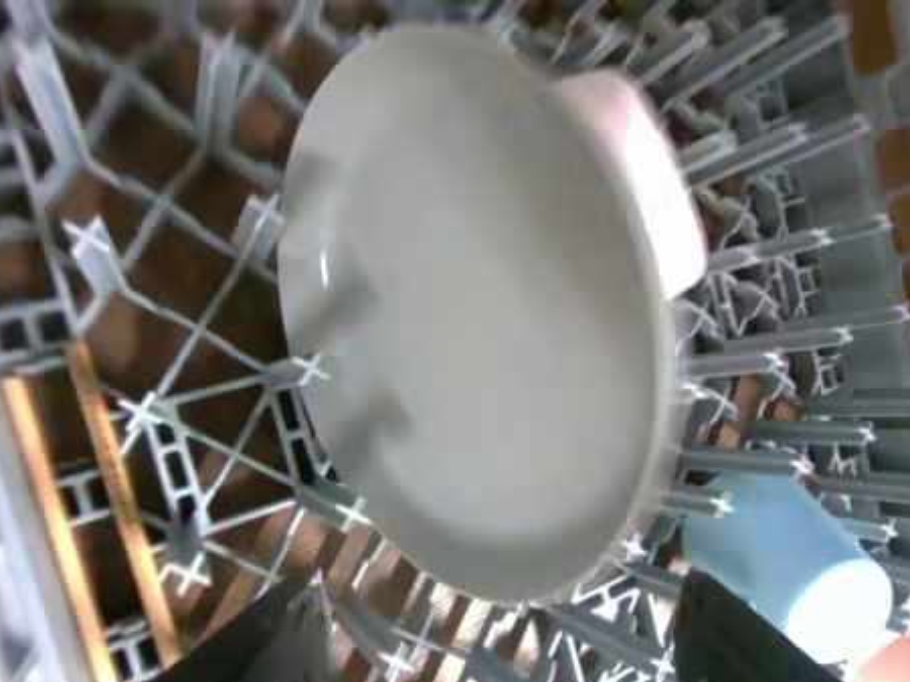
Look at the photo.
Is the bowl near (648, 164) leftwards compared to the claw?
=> No
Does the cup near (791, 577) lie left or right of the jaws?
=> Right
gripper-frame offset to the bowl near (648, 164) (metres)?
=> Right 0.058m, up 0.036m, forward 0.186m
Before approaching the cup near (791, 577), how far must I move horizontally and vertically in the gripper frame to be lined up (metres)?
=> Right 0.139m, down 0.147m
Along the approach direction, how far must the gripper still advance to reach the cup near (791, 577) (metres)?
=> Roughly 0.165m
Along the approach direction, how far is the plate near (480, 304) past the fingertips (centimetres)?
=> Roughly 14.5cm
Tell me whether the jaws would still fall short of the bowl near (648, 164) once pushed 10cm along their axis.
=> Yes
